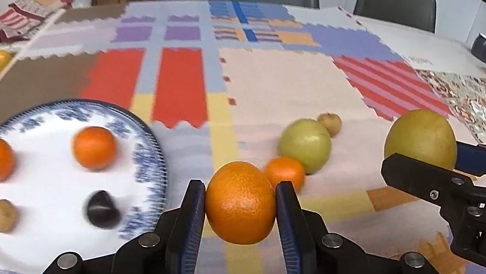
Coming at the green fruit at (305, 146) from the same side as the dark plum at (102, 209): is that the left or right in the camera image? left
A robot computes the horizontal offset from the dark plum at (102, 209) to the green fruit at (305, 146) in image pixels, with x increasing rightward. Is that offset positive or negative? positive
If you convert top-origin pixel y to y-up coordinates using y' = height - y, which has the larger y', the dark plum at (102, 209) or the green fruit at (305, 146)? the green fruit
